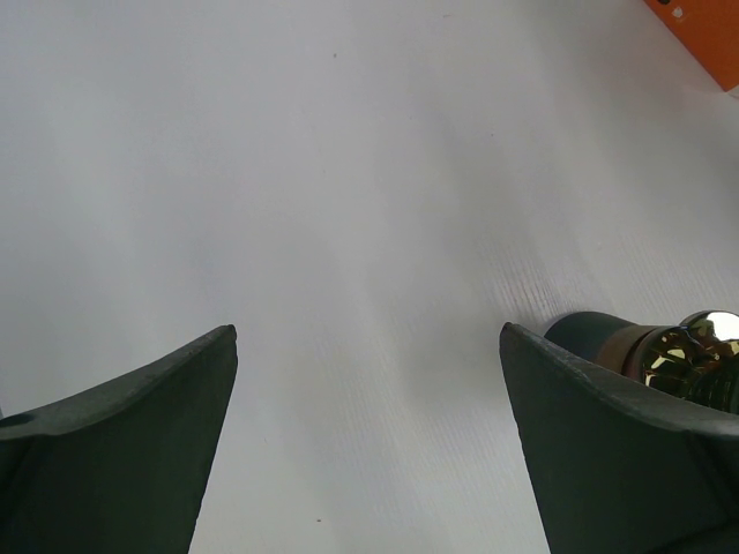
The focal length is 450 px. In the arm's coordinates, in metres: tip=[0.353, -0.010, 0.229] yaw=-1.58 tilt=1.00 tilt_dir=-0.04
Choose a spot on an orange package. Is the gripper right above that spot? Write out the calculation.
Orange package: pixel (707, 23)
Spot straight below the gripper: (359, 334)
Gap right in the image ≈ 0.289 m
Gap up in the image ≈ 0.255 m
Image right, in the arm's axes = (cos(yaw), sin(yaw)) = (cos(-1.58), sin(-1.58)) = (-0.009, -1.000)
Image up, in the arm's axes = (-sin(yaw), cos(yaw)) = (1.000, -0.009)
Move = gap right × image right + gap up × image up = 0.289 × (-0.009, -1.000) + 0.255 × (1.000, -0.009) = (0.252, -0.291) m
Goal = tip + move = (0.353, -0.010) + (0.252, -0.291) = (0.605, -0.301) m
Length of the move = √(0.252² + (-0.291)²) = 0.385 m
Lined up (within 0.02 m)? 0.385 ≥ 0.02, so no
